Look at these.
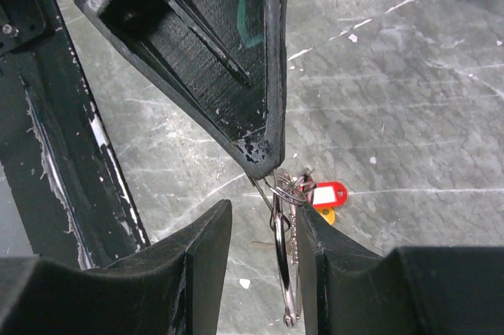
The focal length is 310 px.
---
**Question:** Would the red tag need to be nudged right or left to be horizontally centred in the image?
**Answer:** left

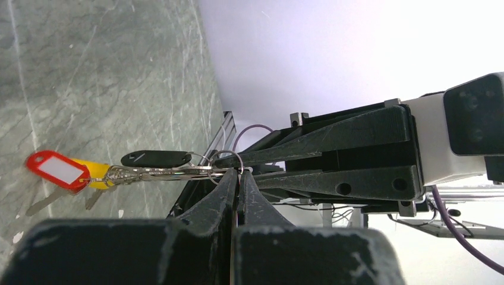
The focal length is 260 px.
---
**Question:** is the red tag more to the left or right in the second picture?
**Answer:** left

